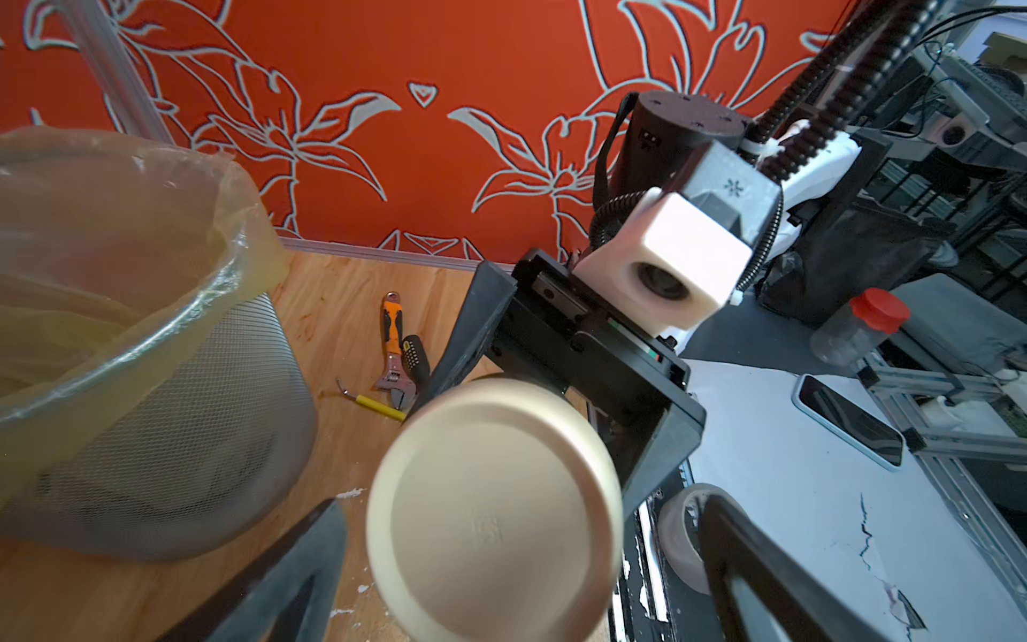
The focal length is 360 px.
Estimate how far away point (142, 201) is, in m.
0.301
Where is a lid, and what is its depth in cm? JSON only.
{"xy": [497, 520], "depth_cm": 10.0}
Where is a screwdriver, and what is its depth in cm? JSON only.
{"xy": [361, 399], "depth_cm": 48.2}
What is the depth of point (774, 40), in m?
0.499
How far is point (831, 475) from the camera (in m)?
0.508
